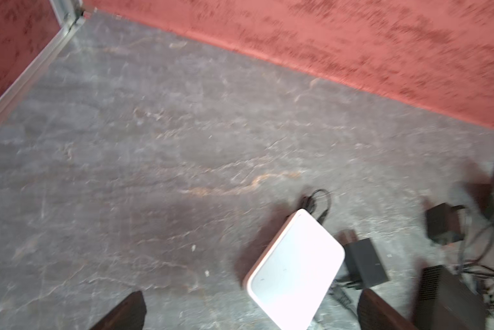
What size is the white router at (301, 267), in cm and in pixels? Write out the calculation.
True size: about 10.5 cm
Opposite edges: (267, 315), (327, 232)
Size in the image = sqrt((327 - 267)^2 + (315 - 232)^2) = 102 px
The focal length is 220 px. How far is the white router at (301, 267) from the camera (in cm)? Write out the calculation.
Depth = focal length * true size / size in the image = 220 * 10.5 / 102 = 22.6 cm
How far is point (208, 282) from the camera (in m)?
0.224
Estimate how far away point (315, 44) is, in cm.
45.0
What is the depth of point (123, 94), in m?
0.313
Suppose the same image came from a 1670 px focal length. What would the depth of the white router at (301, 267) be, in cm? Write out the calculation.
Depth = focal length * true size / size in the image = 1670 * 10.5 / 102 = 171.9 cm
